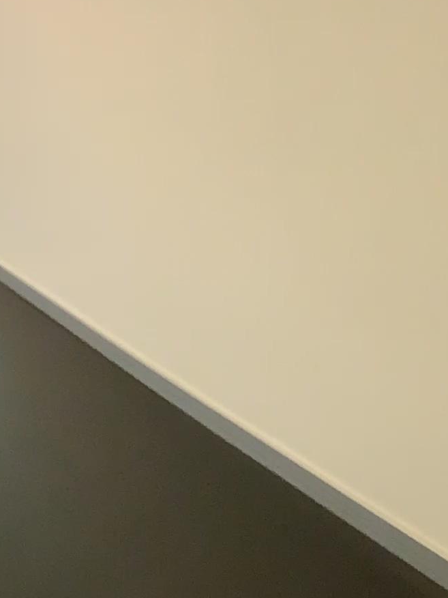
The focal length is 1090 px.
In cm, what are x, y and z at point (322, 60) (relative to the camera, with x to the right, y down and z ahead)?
(15, -36, 167)

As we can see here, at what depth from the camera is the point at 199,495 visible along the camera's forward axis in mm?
2419

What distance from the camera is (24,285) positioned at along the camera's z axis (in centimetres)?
361

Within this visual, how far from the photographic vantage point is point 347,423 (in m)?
2.05

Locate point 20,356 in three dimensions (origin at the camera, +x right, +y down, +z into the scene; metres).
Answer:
(-0.60, 0.17, 3.24)

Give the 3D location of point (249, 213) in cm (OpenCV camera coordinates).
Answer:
(5, -16, 205)

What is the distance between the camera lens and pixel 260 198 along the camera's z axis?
200cm

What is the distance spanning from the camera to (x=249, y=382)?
7.67 feet

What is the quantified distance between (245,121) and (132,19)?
14.9 inches

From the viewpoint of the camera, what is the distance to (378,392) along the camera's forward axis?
191cm

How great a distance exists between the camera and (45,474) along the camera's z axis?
8.64ft

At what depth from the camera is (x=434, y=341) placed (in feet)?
5.60

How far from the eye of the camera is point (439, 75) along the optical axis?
1452 mm
